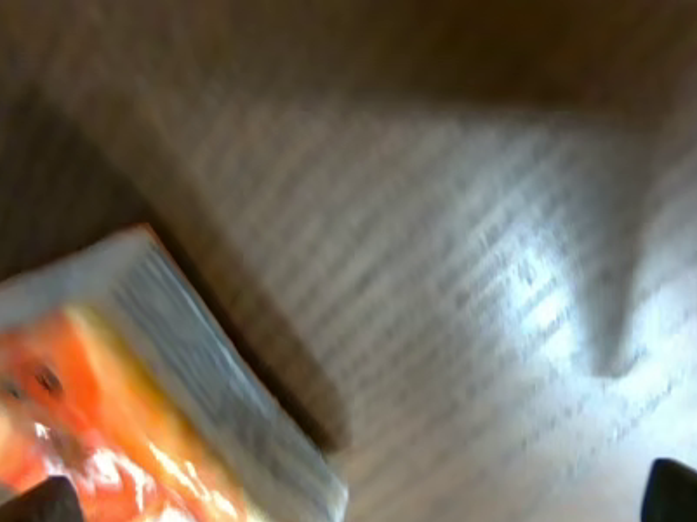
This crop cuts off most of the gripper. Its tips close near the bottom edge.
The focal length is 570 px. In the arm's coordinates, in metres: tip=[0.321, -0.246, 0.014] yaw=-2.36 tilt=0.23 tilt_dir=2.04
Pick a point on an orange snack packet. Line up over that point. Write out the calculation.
Orange snack packet: pixel (79, 376)
Going straight down, the gripper lands at: (357, 412)
Gap right in the picture ≈ -0.038 m
Gap up in the picture ≈ 0.030 m
Picture right, in the arm's axes = (cos(yaw), sin(yaw)) = (cos(-2.36), sin(-2.36)) = (-0.710, -0.704)
Picture up, in the arm's axes = (-sin(yaw), cos(yaw)) = (0.704, -0.710)
Move = gap right * picture right + gap up * picture up = -0.038 * (-0.710, -0.704) + 0.030 * (0.704, -0.710) = (0.048, 0.005) m
Target = tip + move = (0.321, -0.246) + (0.048, 0.005) = (0.369, -0.241) m
Distance to move = sqrt(0.048^2 + 0.005^2) = 0.048 m
Lined up before moving (within 0.02 m)? 0.048 >= 0.02, so no
